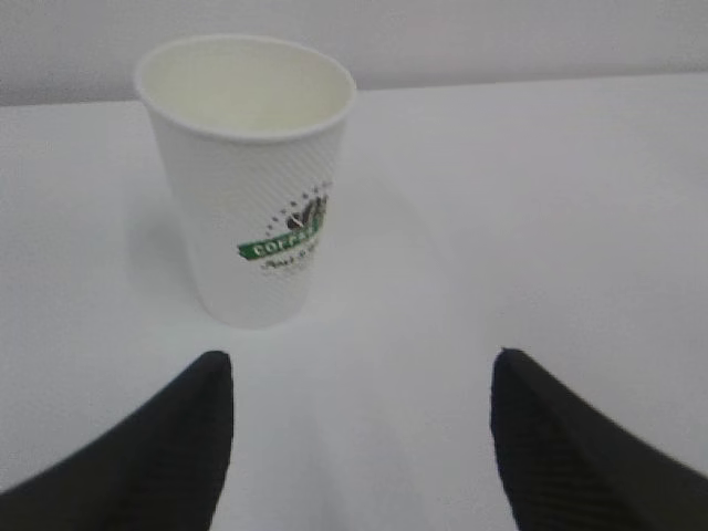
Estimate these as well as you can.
Input: What's nearer the camera in this picture, the cup at column 256, row 188 or the spot at column 239, row 345?
(A) the cup at column 256, row 188 (B) the spot at column 239, row 345
Output: (A)
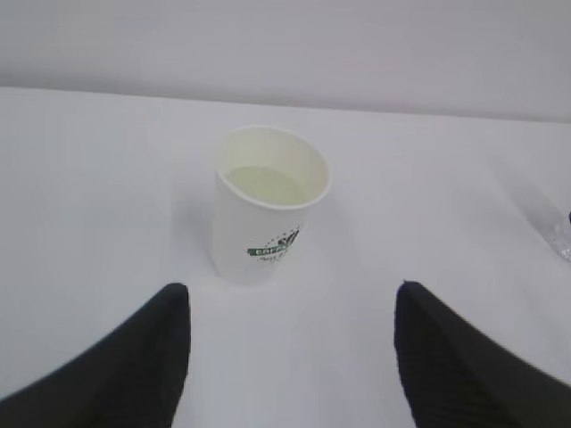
Input: What's nearer the camera in this picture, the spot at column 205, row 27 or the spot at column 10, row 209?
(A) the spot at column 10, row 209 (B) the spot at column 205, row 27
Output: (A)
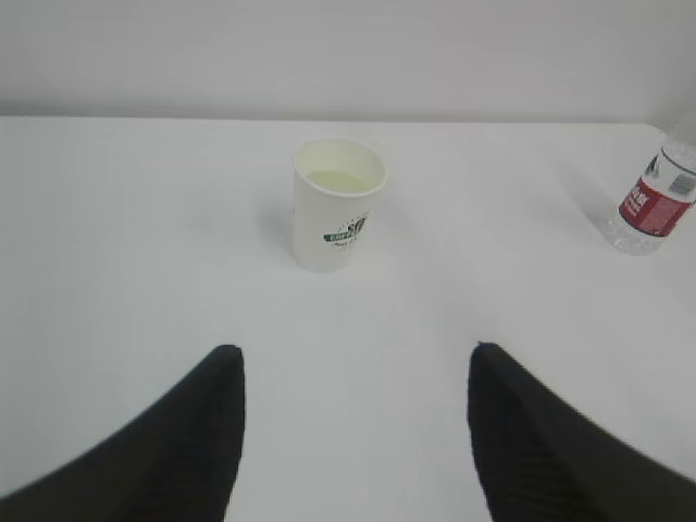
Input: What's nearer the camera in this picture, the spot at column 269, row 114 or the cup at column 335, row 206?
(A) the spot at column 269, row 114 (B) the cup at column 335, row 206
Output: (B)
